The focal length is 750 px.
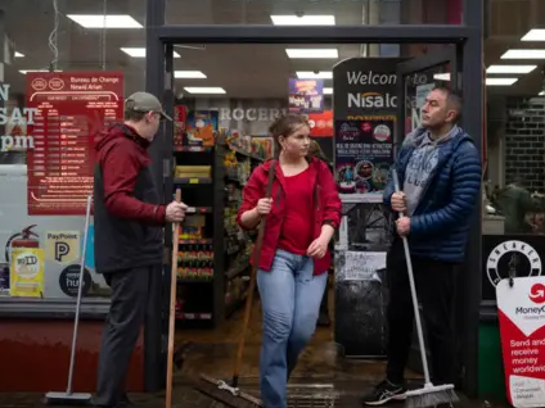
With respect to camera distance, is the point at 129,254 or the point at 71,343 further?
the point at 71,343

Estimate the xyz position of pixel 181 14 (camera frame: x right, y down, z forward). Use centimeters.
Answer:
(-66, -139, 551)

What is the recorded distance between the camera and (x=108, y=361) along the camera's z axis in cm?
456

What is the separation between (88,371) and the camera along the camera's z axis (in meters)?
5.37

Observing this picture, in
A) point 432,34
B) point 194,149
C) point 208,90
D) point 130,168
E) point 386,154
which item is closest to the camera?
point 130,168

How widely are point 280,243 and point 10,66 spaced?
2.69m

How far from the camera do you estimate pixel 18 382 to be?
17.8 feet

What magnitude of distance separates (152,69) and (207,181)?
2303mm

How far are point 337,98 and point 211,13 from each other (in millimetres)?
1455

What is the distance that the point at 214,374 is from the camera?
5.95 meters

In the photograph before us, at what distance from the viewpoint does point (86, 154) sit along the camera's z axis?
18.2 ft

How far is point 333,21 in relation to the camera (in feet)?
17.7

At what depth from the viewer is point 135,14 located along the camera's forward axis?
5.66m

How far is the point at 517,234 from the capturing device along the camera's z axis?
5.39 meters

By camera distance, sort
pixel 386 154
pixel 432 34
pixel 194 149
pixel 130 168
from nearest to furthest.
pixel 130 168
pixel 432 34
pixel 386 154
pixel 194 149

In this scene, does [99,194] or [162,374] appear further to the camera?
[162,374]

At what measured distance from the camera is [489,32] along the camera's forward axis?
17.7ft

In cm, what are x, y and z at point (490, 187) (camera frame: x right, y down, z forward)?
(161, -12, 547)

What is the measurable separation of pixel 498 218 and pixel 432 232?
103 cm

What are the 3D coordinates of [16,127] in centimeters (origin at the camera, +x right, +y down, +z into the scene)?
(-191, -57, 568)

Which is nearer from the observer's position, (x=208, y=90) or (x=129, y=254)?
(x=129, y=254)

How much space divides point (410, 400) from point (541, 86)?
2.72 m

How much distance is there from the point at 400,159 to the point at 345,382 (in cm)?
181
